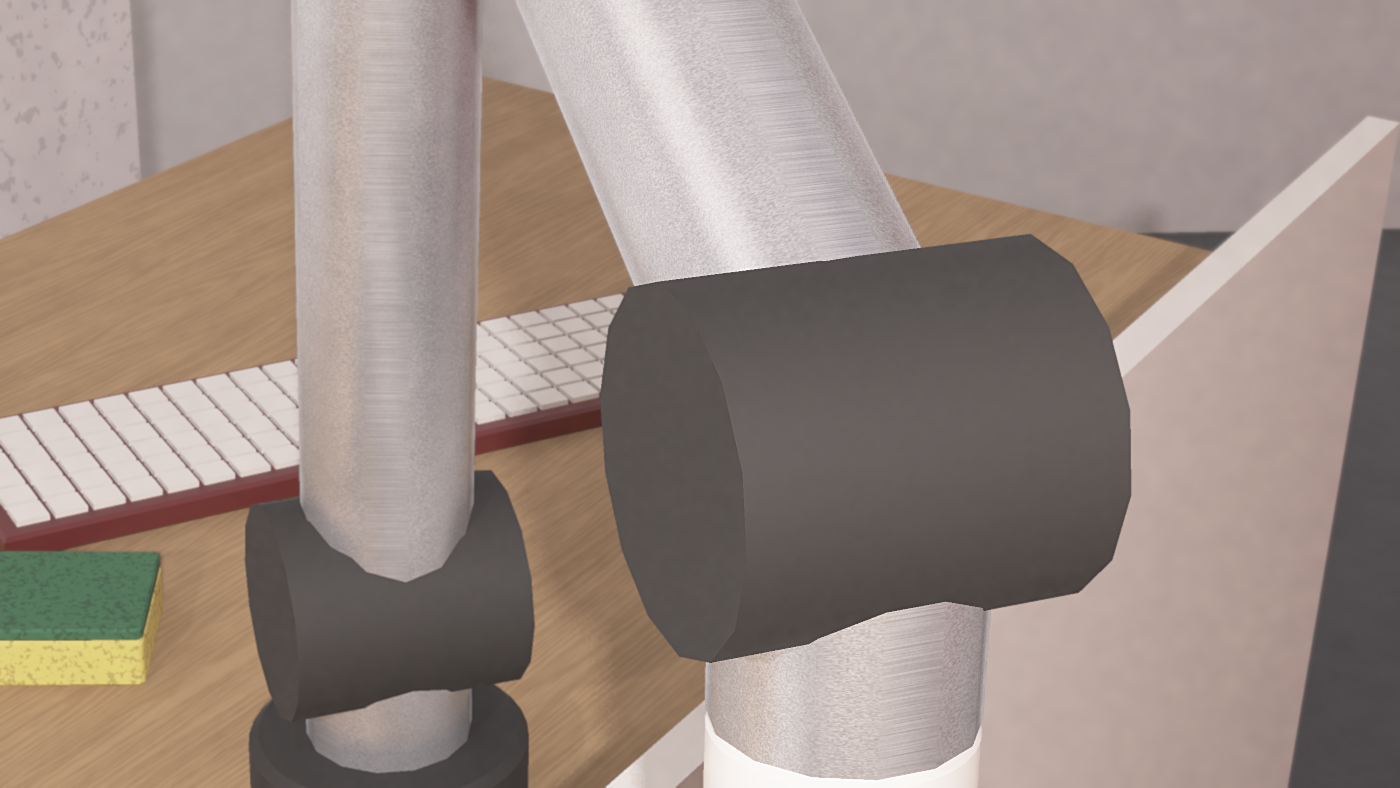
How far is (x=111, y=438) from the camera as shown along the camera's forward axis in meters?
1.292

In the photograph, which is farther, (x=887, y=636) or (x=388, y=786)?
(x=388, y=786)

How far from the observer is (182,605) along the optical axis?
1178 millimetres

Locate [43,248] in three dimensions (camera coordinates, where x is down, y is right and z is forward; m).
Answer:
(-0.090, -0.406, 1.555)

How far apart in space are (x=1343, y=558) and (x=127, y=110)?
177.2 centimetres

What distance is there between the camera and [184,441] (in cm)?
129.2

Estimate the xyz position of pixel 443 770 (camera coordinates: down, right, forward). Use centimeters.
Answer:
(15.0, -10.2, 100.4)

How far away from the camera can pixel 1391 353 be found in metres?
3.793

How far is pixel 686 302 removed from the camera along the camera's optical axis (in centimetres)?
54.5

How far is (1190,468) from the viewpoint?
1.336 metres

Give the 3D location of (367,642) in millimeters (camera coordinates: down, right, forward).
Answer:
(95, -127, 959)

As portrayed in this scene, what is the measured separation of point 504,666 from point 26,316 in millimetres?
587

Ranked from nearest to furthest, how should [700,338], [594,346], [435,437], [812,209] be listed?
[700,338]
[812,209]
[435,437]
[594,346]

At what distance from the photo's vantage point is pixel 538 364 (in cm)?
139.2

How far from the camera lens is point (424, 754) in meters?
1.004

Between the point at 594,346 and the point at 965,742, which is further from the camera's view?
the point at 594,346

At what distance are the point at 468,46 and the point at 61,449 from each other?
49.3cm

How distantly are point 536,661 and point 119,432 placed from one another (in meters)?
0.292

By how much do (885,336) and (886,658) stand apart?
0.074 metres

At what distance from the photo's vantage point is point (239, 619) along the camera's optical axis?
116.9 centimetres

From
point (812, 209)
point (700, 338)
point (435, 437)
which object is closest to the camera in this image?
point (700, 338)

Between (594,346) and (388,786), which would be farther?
(594,346)

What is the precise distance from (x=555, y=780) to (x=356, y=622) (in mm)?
148
